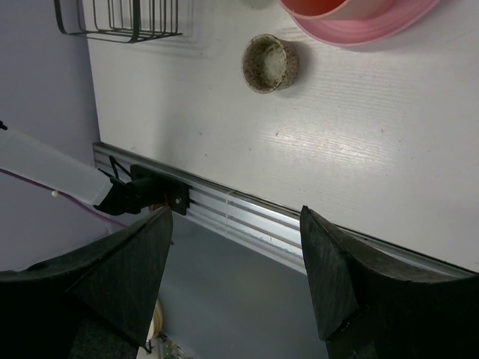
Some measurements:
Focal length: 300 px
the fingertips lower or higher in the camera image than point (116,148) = lower
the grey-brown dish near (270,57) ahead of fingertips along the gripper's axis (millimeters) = 306
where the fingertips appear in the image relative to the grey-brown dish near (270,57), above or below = below
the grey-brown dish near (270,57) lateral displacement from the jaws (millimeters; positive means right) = +38
